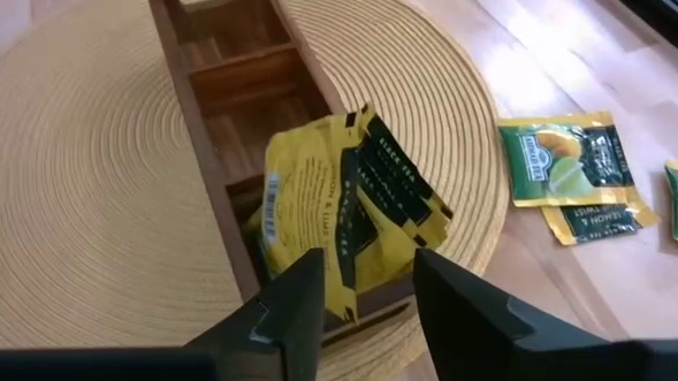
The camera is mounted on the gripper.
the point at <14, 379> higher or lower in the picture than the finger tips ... Lower.
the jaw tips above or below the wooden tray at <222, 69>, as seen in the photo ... Below.
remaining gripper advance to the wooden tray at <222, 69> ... 5 in.
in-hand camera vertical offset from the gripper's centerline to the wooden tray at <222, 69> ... 2 in up.
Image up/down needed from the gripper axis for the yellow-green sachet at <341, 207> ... Up.
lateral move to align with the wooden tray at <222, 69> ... 3 in to the left.
